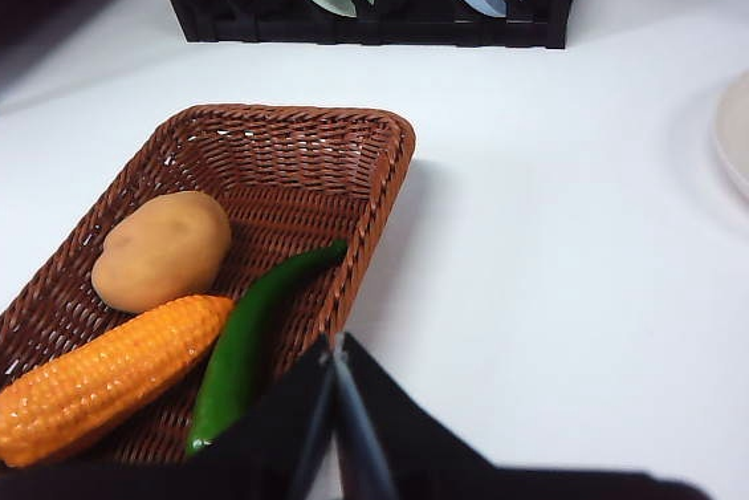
If this photo were flipped top-to-bottom, would the cucumber be to the right or left of the corn?
1. left
2. right
2

From the camera's view, would pushing the cucumber on its right side make it slide toward the corn?
1. no
2. yes
2

Does the right side of the frame lie nearer to the potato than the left side does?
1. no
2. yes
1

Which thirds line could the potato reach without crossing the centre of the frame: right or left?
1. left
2. right
1

